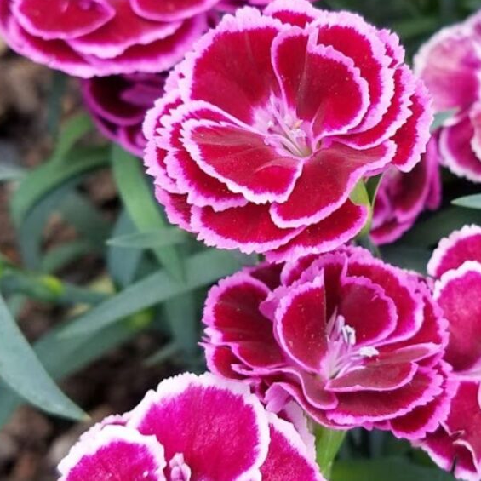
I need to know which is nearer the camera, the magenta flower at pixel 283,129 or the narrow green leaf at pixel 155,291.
the magenta flower
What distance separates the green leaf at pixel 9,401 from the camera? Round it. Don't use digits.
twenty-five centimetres
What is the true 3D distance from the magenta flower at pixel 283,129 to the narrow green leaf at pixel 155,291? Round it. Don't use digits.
five centimetres
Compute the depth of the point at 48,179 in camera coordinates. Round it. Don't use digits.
twenty-six centimetres
